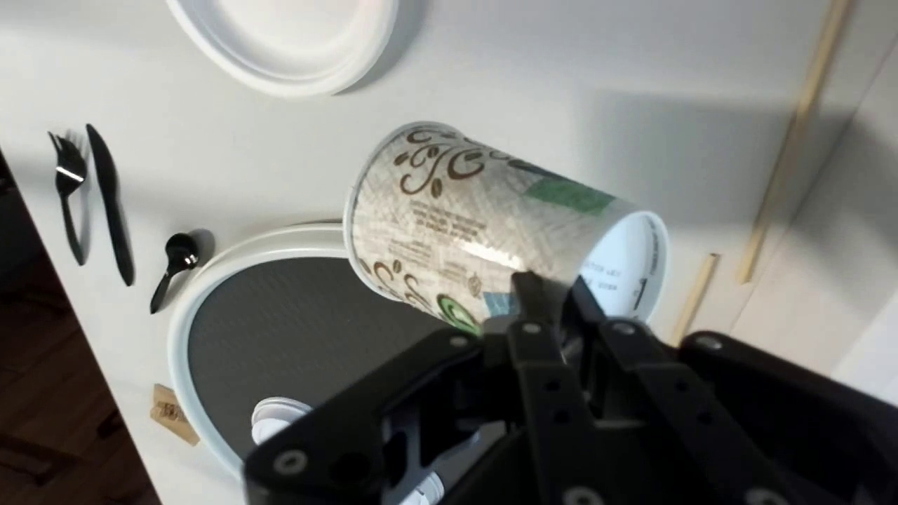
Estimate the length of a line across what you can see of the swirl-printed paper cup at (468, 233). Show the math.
Actual size ≈ 12.8 cm
Opposite edges: (354, 185), (651, 310)
Size in pixels = sqrt((651 - 354)^2 + (310 - 185)^2) = 322 px
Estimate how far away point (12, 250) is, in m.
1.44
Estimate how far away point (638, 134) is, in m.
0.29
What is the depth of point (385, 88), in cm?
31.7
